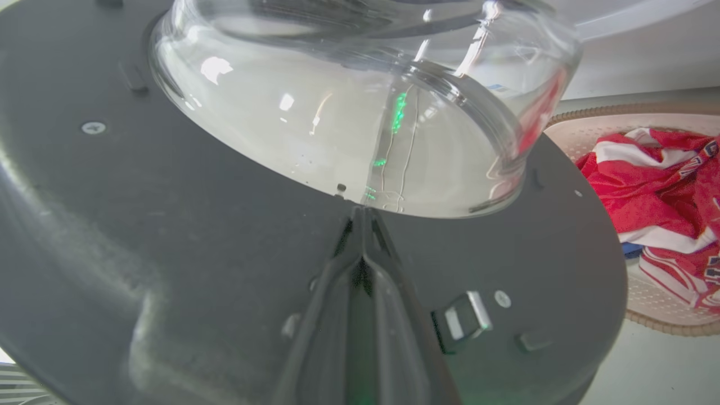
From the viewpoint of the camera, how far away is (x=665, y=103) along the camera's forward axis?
0.298 metres

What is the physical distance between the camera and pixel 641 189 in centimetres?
34.4

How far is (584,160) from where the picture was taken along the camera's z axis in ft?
1.392

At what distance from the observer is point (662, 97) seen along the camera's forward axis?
0.301 meters

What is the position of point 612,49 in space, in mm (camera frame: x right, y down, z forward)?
(314, -183, 326)

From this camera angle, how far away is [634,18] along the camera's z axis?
0.265 metres

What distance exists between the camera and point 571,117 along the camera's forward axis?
405 millimetres

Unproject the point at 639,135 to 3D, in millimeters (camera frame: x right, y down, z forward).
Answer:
(371, -82, 349)

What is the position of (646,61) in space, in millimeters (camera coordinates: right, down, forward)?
(361, -171, 327)

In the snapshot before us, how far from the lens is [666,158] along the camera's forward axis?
1.068ft

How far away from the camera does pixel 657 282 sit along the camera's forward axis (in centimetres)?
35.0

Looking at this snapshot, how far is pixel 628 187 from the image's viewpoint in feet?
1.155
